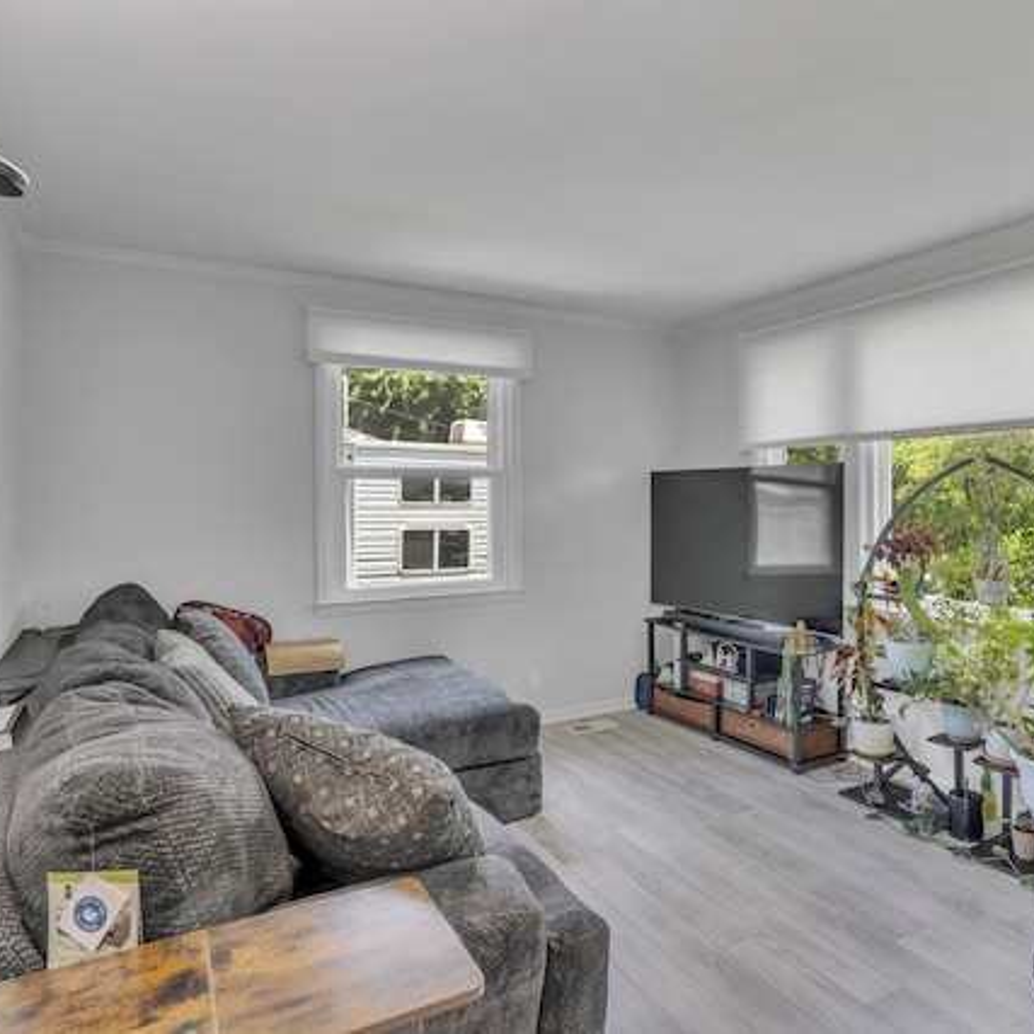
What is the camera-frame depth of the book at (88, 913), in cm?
106.6
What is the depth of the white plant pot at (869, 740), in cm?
325.5
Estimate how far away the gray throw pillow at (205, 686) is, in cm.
212.5
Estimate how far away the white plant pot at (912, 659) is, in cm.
305.7
